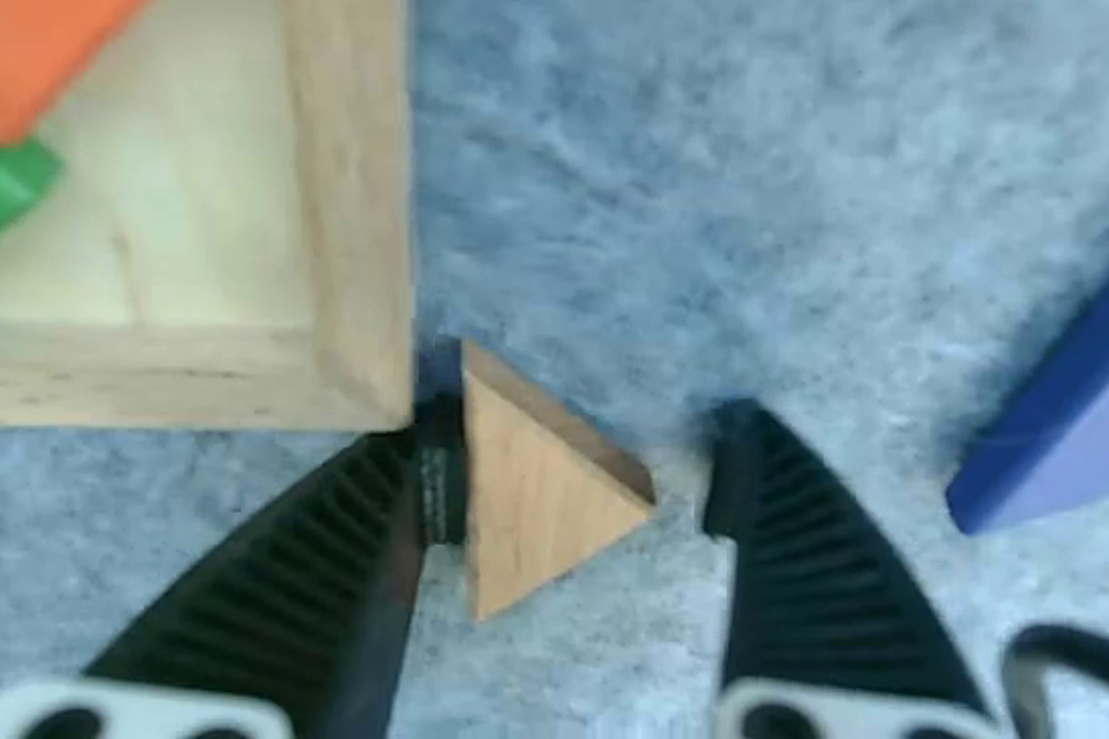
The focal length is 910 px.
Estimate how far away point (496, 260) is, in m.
0.093
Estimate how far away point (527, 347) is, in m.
0.101
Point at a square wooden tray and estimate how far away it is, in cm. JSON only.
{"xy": [209, 274], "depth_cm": 9.2}
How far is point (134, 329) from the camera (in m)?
0.096
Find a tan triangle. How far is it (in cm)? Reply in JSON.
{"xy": [555, 495], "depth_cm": 10.7}
